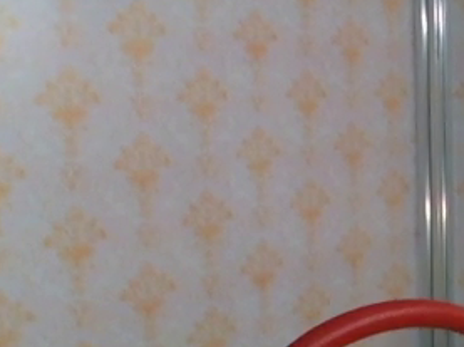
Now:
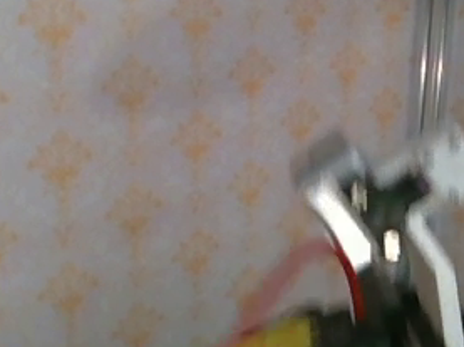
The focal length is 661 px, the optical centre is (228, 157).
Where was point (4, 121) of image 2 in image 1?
[30, 339]
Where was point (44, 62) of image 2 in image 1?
[67, 280]
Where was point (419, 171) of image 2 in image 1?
moved
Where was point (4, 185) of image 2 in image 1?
out of view
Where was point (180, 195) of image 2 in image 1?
out of view
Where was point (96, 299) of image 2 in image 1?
out of view
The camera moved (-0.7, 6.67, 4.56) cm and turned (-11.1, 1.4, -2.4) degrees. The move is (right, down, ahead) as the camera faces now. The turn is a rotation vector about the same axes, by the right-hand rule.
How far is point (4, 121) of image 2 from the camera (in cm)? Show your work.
Match in image 1: (30, 339)
Lens distortion: small
Corrected for the turn = (30, 339) rotated by (11.1, -1.4, 2.4) degrees = (14, 199)
Parallax in y = 199 - 121 = 78 px
Pixels from centre = 199 - 157 = 42 px
Depth = (focal length * move down - pixels from centre * move ahead) / parallax = (661 * 6.67 - 42 * 4.56) / 78 = (4408.87 - 191.52) / 78 = 4217.35 / 78 = 54.1 cm
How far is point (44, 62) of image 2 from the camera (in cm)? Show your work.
Match in image 1: (67, 280)
Lens distortion: small
Corrected for the turn = (67, 280) rotated by (11.1, -1.4, 2.4) degrees = (50, 144)
Parallax in y = 144 - 62 = 82 px
Pixels from centre = 144 - 157 = -13 px
Depth = (focal length * move down - pixels from centre * move ahead) / parallax = (661 * 6.67 - (-13) * 4.56) / 82 = (4408.87 - (-59.28)) / 82 = 4468.15 / 82 = 54.5 cm
